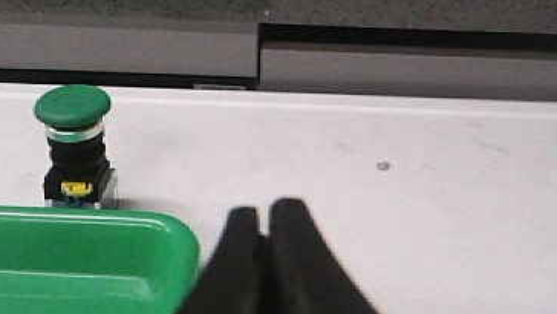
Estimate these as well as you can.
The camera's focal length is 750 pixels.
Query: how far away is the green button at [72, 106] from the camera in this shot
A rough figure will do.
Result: ~38 centimeters
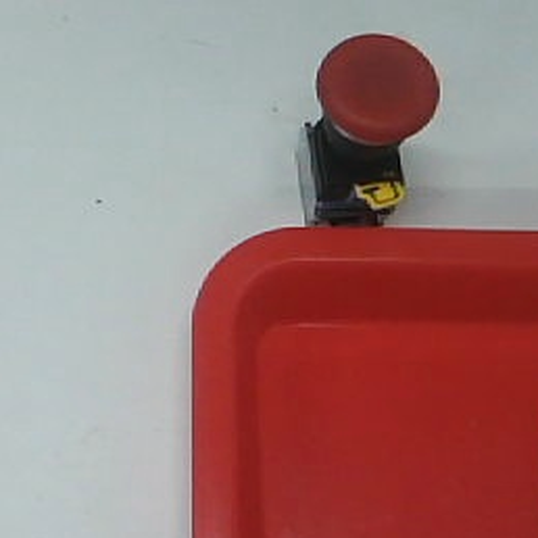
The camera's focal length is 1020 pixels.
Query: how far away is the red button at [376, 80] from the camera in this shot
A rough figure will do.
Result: ~32 centimeters
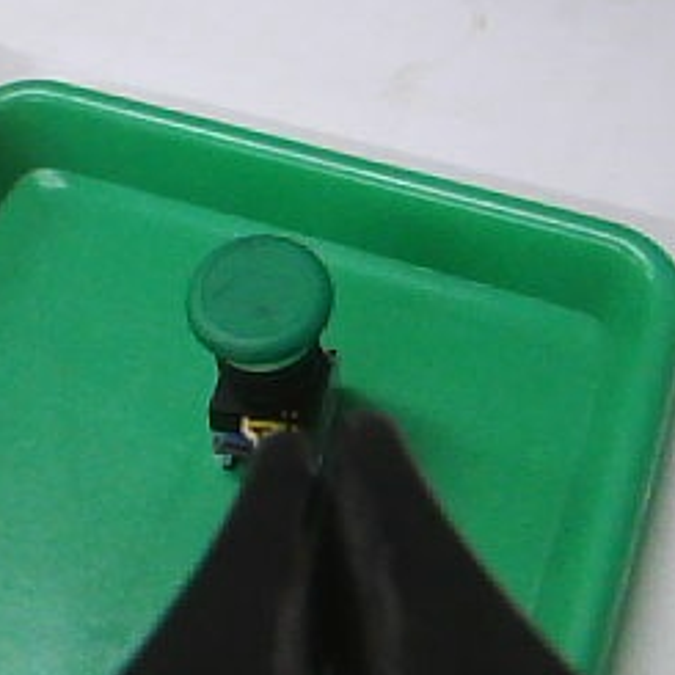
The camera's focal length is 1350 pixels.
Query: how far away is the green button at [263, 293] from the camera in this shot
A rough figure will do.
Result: ~35 centimeters
